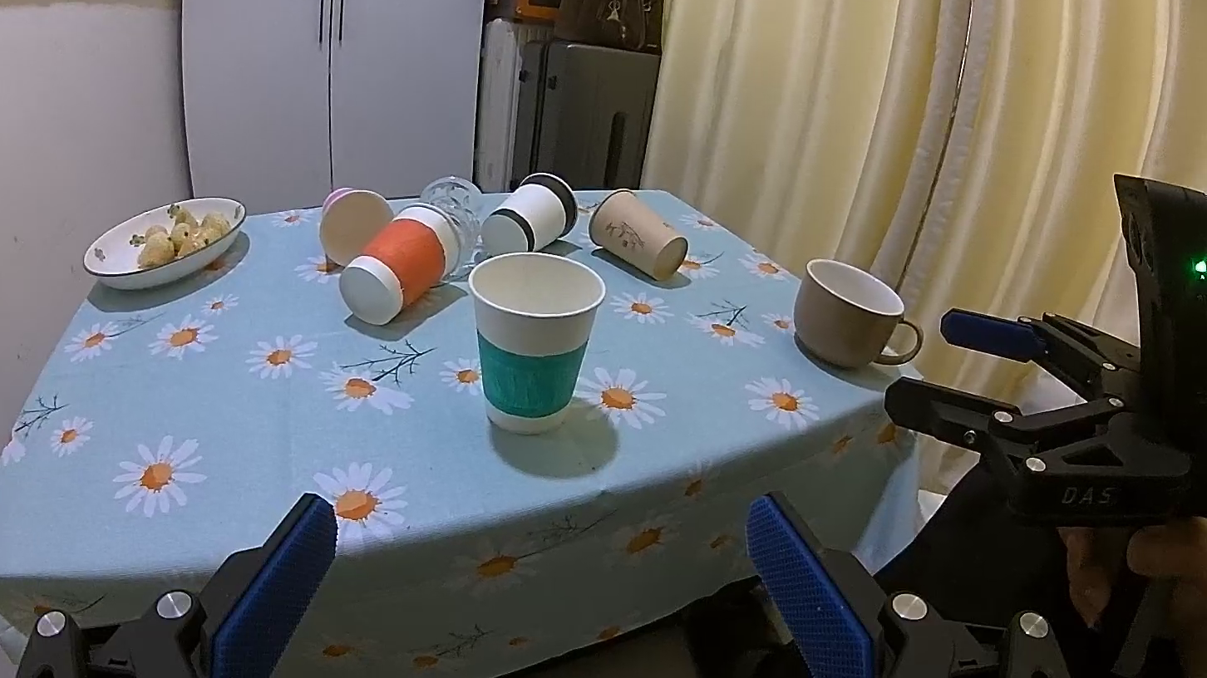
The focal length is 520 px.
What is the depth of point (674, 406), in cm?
34.6
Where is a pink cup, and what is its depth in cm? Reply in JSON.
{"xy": [353, 221], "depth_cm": 44.4}
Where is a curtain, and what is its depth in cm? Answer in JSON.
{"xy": [875, 51], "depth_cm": 73.7}
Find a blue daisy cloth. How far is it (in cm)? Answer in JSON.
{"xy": [210, 400], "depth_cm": 29.8}
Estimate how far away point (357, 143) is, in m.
1.526
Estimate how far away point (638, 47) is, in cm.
120.9
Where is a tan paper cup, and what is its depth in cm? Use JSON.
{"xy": [638, 235], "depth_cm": 48.7}
